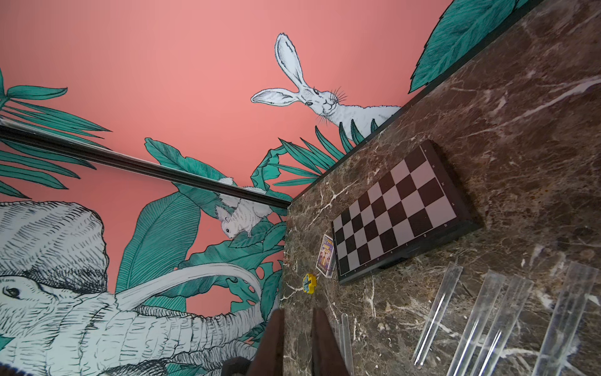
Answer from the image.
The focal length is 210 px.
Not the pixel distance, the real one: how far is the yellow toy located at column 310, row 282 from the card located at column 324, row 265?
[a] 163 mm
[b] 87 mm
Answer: [b]
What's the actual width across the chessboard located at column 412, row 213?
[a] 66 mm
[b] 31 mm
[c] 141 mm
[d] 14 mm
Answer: [c]
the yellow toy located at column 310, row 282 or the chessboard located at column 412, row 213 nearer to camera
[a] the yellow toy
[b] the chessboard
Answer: [b]
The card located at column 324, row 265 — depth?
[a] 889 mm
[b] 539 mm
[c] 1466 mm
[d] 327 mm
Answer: [b]
